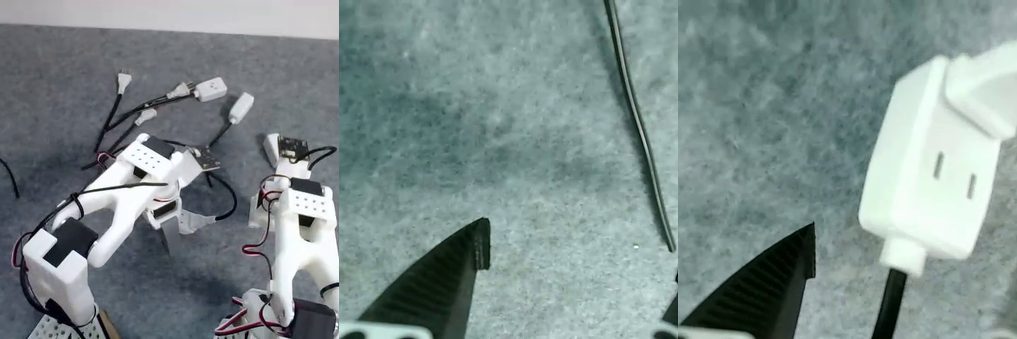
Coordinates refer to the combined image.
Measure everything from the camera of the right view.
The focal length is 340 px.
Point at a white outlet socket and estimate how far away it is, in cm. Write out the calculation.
Location: (929, 182)
Endpoints: (874, 149), (992, 185)
Apparent size = sqrt((992 - 874)^2 + (185 - 149)^2) = 123 px
Physical size: about 3.4 cm
Distance from the camera = focal length * physical size / apparent size = 340 * 3.4 / 123 = 9.4 cm
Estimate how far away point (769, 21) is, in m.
0.091
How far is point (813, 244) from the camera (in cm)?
12.2
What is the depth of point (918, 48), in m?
0.097
